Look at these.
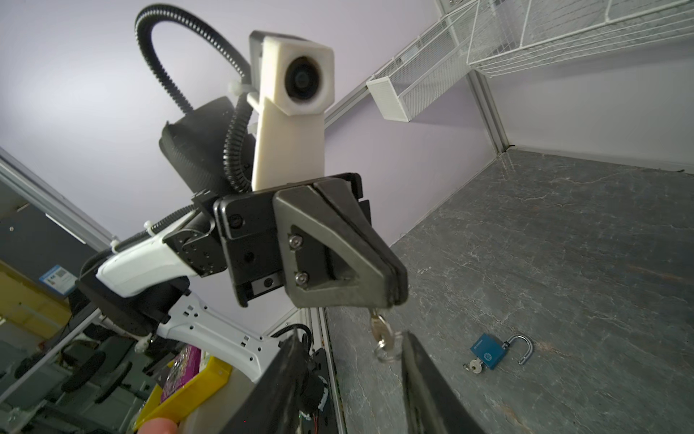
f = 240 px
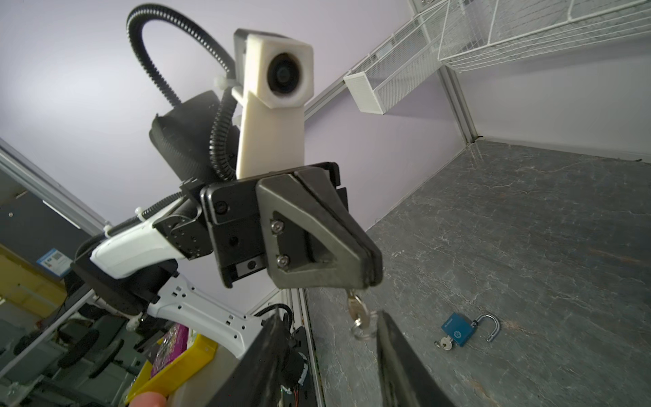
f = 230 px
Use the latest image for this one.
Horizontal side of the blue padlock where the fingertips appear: left
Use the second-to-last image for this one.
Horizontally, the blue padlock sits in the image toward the right.
